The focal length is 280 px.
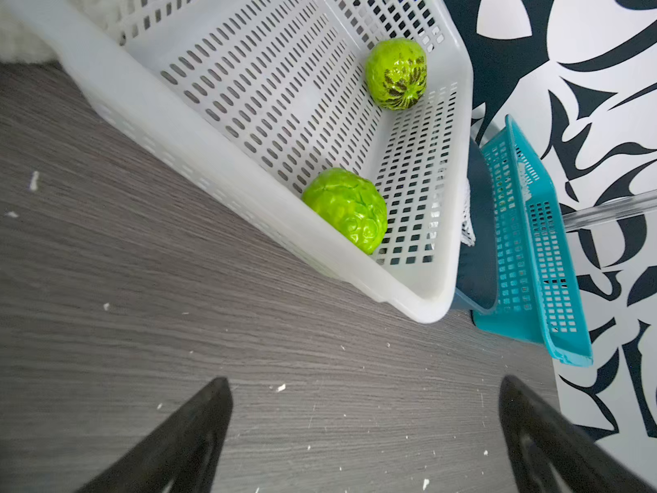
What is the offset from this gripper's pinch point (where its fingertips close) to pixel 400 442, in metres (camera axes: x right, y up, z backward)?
(0.059, -0.128, -0.167)

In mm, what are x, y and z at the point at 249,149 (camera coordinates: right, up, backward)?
(-62, 74, -231)

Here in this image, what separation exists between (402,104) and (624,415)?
0.76 m

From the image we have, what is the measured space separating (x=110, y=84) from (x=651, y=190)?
3.214 ft

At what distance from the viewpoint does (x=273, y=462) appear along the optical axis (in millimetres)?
191

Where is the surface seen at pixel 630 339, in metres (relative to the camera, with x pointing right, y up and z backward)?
(0.680, -0.197, -0.550)

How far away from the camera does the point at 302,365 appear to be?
8.59 inches

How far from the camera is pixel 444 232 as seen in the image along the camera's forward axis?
20.6cm

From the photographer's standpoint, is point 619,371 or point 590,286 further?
point 590,286

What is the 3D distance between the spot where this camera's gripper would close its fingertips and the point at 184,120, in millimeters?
105

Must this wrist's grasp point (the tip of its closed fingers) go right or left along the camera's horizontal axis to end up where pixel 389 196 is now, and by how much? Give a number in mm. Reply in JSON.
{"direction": "right", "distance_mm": 53}

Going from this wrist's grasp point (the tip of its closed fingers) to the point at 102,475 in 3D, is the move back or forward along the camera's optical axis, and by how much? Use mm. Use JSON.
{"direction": "back", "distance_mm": 31}

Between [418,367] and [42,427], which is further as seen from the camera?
[418,367]

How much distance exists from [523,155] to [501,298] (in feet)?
0.97

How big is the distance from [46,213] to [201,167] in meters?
0.11

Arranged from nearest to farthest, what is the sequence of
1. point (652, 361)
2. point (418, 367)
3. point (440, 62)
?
point (418, 367) → point (440, 62) → point (652, 361)

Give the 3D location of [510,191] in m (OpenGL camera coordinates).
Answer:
(0.276, 0.077, -0.385)

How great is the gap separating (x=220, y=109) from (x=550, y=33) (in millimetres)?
490

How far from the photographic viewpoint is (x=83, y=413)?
0.480 feet

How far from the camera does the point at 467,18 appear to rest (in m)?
0.38

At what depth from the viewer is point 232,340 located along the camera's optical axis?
19.2 centimetres

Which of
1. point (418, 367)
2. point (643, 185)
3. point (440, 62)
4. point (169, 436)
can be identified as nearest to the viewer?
point (169, 436)

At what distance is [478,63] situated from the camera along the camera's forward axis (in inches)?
16.88

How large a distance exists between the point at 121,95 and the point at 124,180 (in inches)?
4.12

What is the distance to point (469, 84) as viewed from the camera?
0.31m

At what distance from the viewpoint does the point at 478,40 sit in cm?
40.1

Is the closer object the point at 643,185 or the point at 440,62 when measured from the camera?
the point at 440,62
